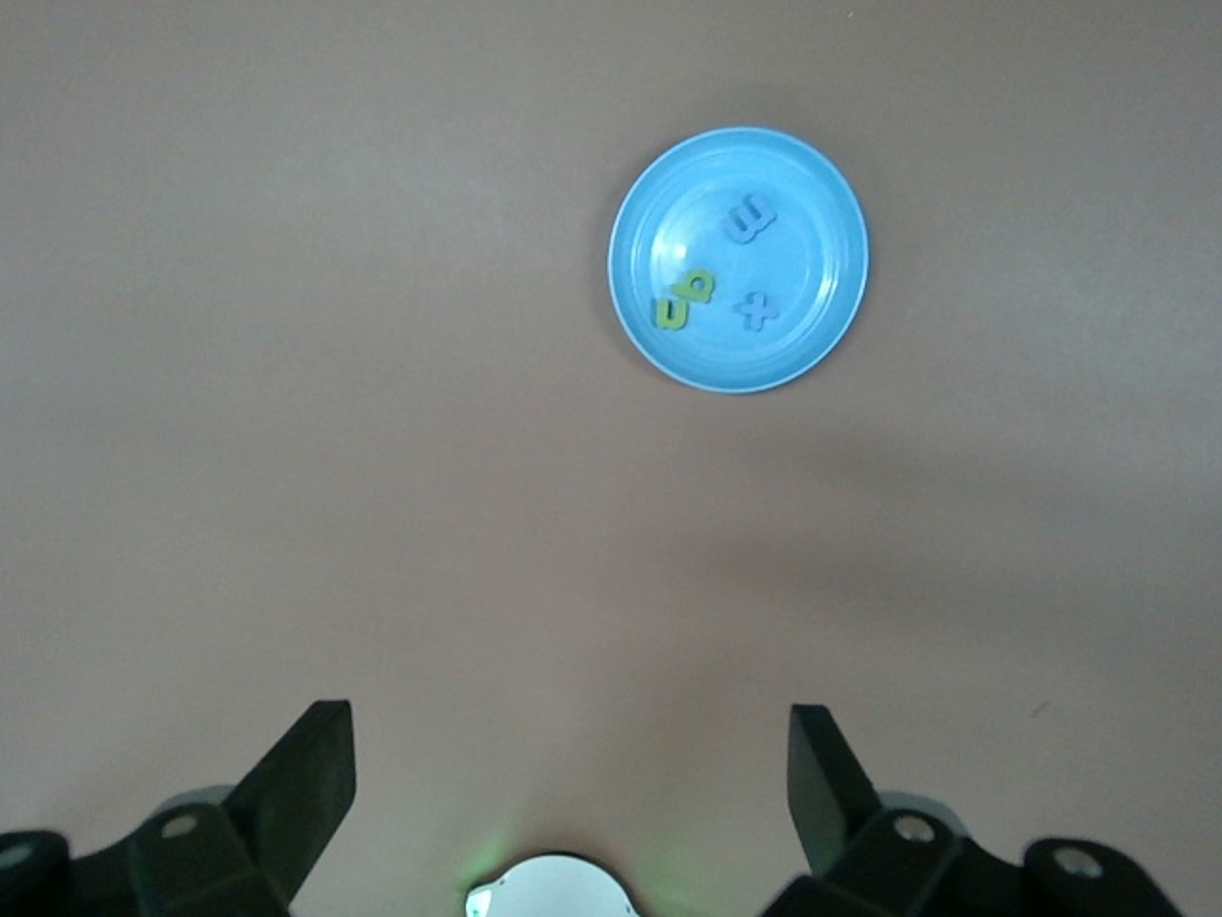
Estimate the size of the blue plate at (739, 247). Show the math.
Real span ≈ 19.9 cm
Edge pixels: (738, 128), (738, 392)
Apparent span = 392 - 128 = 264 px
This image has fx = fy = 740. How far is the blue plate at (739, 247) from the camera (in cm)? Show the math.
Distance from the camera = focal length * real span / apparent span = 740 * 19.9 / 264 = 55.8 cm
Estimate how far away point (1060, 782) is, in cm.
66.6
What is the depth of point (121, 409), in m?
0.65
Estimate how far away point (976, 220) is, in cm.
57.6
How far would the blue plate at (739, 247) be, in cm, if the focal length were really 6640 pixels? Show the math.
Distance from the camera = focal length * real span / apparent span = 6640 * 19.9 / 264 = 500.5 cm
